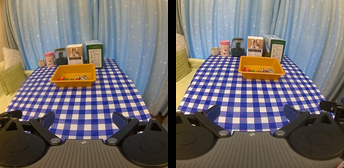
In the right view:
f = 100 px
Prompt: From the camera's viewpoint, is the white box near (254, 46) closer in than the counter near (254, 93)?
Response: nope

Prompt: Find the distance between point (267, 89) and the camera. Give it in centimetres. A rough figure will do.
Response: 52 centimetres

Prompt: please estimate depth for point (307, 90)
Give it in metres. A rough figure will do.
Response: 0.55 metres

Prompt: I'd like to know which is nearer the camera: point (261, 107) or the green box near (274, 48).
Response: point (261, 107)

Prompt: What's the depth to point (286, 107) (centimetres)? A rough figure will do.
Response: 12 centimetres

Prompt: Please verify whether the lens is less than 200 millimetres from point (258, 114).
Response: nope

